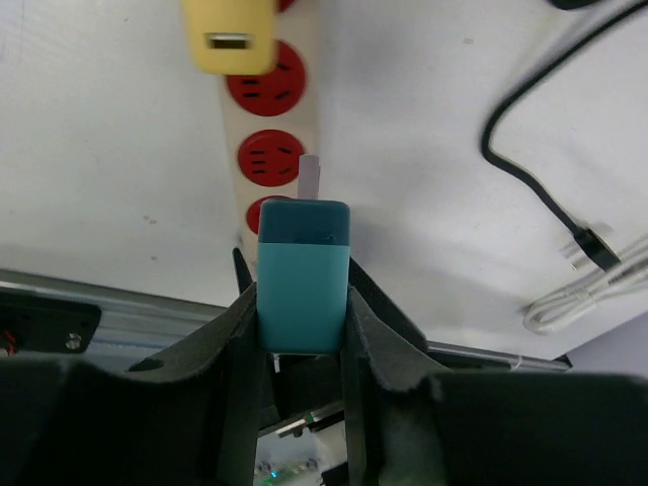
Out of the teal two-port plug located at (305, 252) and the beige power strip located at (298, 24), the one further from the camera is the beige power strip.
